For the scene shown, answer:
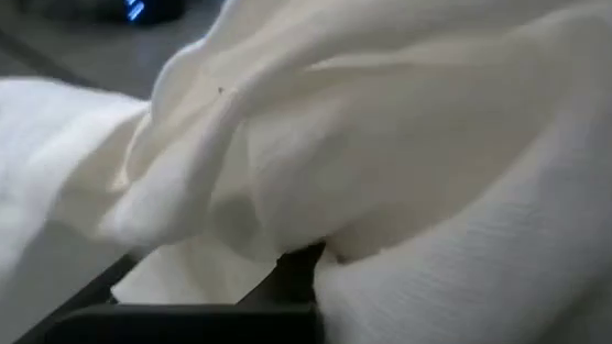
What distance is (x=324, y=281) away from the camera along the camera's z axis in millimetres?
66

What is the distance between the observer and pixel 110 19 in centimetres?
307.8

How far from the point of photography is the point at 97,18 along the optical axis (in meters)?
3.048

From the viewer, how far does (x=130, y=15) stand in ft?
10.030

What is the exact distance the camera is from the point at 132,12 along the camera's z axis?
3.041 metres

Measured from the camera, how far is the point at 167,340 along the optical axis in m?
0.035

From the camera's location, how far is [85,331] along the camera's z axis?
0.114ft

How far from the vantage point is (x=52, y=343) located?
3.5cm

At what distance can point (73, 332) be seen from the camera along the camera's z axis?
0.035m
